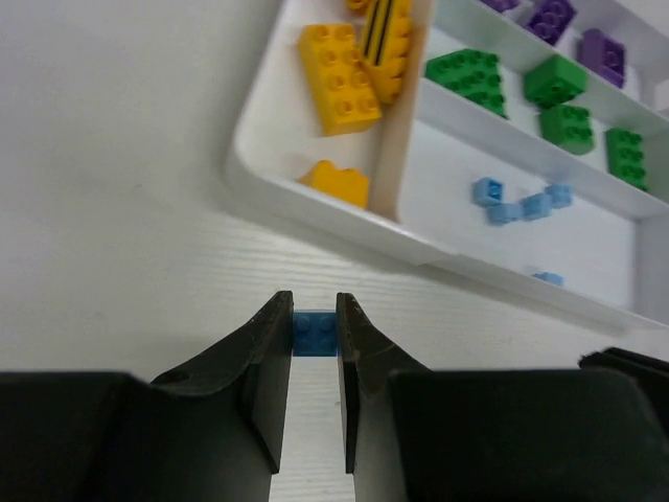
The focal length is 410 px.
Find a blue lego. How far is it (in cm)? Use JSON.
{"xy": [560, 194], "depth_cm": 31.6}
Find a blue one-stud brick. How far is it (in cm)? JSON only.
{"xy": [315, 326], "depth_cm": 14.3}
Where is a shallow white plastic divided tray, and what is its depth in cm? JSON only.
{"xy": [435, 141], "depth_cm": 28.8}
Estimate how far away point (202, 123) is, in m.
0.23
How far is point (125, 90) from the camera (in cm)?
21.9
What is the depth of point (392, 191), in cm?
23.3
